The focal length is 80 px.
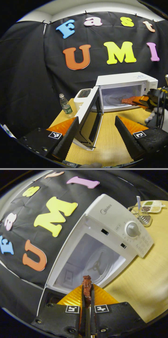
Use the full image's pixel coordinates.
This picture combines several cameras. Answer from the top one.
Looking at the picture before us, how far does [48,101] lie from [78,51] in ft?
2.328

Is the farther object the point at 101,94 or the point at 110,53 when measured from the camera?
the point at 110,53

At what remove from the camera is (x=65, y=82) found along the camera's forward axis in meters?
0.827

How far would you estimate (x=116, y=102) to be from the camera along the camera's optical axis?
1.670 ft

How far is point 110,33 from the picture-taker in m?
0.616

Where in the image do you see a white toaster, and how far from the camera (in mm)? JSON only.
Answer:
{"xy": [82, 95], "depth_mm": 508}

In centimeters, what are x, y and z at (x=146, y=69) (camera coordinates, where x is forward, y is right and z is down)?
(61.9, 71.3, -20.9)

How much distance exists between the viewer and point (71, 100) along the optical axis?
0.790 m

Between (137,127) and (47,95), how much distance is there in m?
0.880

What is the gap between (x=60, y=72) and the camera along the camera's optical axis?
79.2 centimetres

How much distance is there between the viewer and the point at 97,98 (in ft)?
1.347

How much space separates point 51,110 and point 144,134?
0.948 m

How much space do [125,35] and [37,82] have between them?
114.1 centimetres

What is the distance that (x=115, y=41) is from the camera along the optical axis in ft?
2.100

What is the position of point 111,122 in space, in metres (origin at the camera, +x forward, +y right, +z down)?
(0.384, 0.158, 0.271)

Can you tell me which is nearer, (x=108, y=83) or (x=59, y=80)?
(x=108, y=83)

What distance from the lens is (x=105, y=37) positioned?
0.642 meters

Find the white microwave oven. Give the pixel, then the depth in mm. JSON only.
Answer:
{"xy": [127, 80], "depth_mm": 392}

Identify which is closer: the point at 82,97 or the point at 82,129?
the point at 82,129

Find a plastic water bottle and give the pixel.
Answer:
[66, 106]
